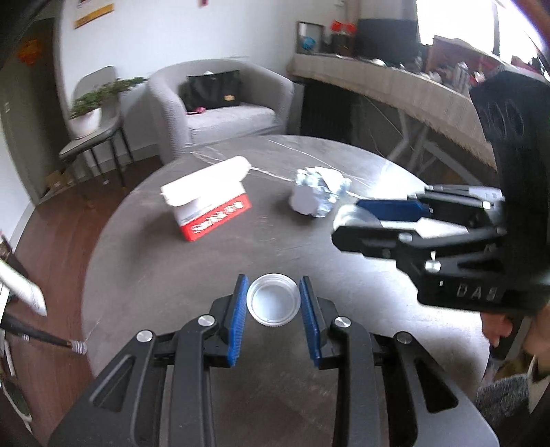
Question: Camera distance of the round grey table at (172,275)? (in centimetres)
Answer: 16.3 centimetres.

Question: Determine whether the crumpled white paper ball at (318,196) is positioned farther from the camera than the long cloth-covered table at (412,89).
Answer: No.

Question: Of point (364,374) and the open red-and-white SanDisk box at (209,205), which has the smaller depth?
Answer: Point (364,374).

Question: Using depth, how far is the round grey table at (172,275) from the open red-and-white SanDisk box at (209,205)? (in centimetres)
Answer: 7.6 centimetres.

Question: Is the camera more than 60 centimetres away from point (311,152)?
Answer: No.

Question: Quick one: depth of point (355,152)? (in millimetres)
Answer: 336 millimetres.

